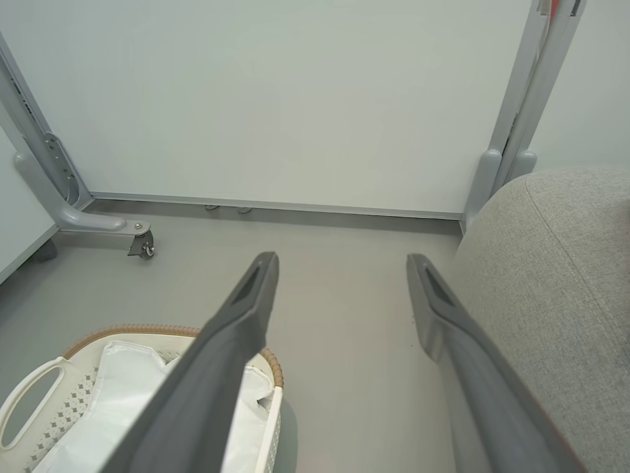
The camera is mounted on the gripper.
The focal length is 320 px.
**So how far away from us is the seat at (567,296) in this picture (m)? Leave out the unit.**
0.255

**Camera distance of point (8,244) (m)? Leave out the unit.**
0.642

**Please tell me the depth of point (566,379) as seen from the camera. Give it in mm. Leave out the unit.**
226

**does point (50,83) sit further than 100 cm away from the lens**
No.

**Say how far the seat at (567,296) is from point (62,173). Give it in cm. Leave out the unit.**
101.0

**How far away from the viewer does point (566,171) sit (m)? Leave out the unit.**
0.360

